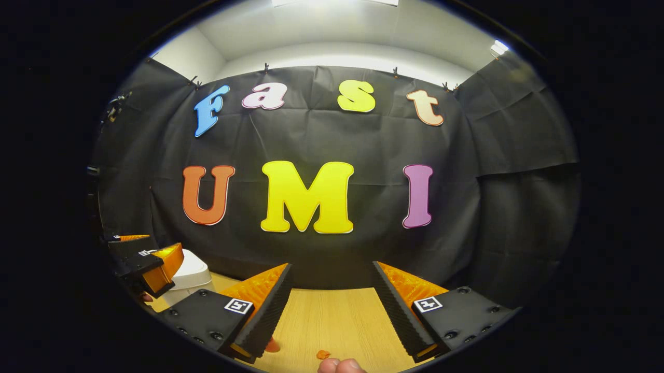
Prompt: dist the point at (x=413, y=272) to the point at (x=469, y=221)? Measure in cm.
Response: 41.8 centimeters

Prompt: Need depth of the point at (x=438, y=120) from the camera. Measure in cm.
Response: 70.1 centimeters

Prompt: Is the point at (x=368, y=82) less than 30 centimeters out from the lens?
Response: no

